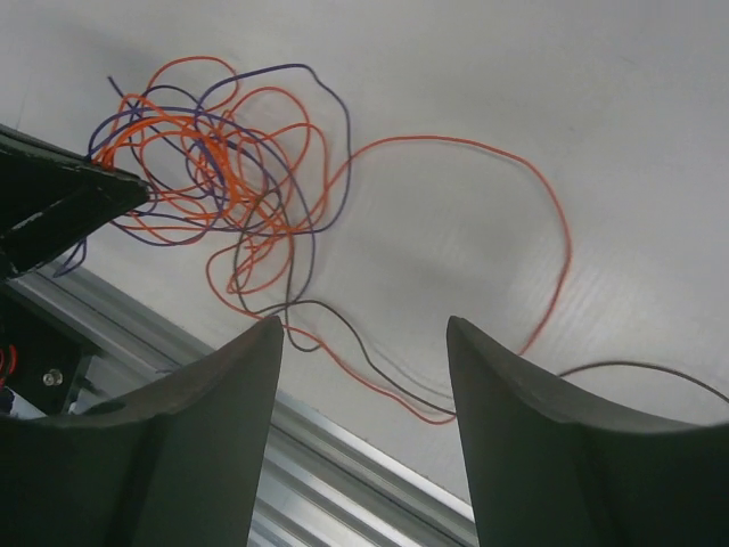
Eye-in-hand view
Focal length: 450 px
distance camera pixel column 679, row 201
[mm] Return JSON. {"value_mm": 242}
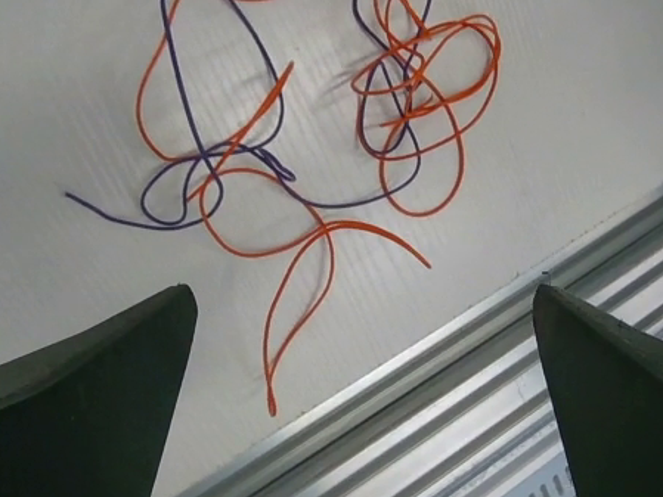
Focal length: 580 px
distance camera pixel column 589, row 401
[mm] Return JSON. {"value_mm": 110}
